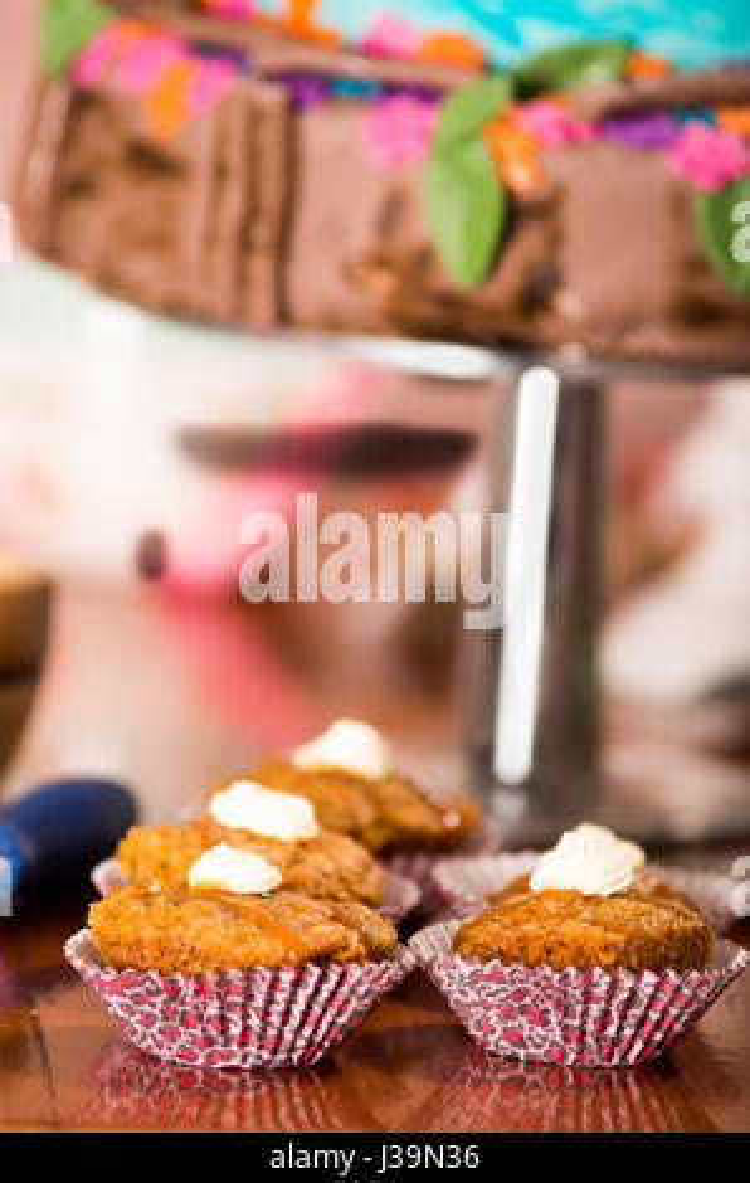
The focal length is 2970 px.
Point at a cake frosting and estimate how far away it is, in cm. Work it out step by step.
Location: (587, 864)
Opposite edges: (532, 874), (645, 857)
Span in the image = √((645 - 532)² + (874 - 857)²) = 114 px
Physical span ≈ 2.5 cm
Distance = focal length × physical span / span in the image = 2970 × 2.5 / 114 = 65.1 cm
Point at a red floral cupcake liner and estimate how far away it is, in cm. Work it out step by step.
Location: (240, 1008)
Opposite edges: (101, 1000), (393, 987)
Span in the image = √((393 - 101)² + (1000 - 987)²) = 292 px
Physical span ≈ 6.0 cm
Distance = focal length × physical span / span in the image = 2970 × 6.0 / 292 = 61.0 cm
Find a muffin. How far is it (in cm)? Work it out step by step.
Location: (237, 965)
Opposite edges: (66, 955), (403, 975)
Span in the image = √((403 - 66)² + (975 - 955)²) = 338 px
Physical span ≈ 7.0 cm
Distance = focal length × physical span / span in the image = 2970 × 7.0 / 338 = 61.5 cm
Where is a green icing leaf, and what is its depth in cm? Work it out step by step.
Location: (466, 207)
Opposite edges: (461, 142), (469, 285)
Span in the image = √((469 - 461)² + (285 - 142)²) = 143 px
Physical span ≈ 3.7 cm
Distance = focal length × physical span / span in the image = 2970 × 3.7 / 143 = 76.8 cm
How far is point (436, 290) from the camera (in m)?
0.770
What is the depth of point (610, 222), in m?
0.757
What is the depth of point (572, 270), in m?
0.761
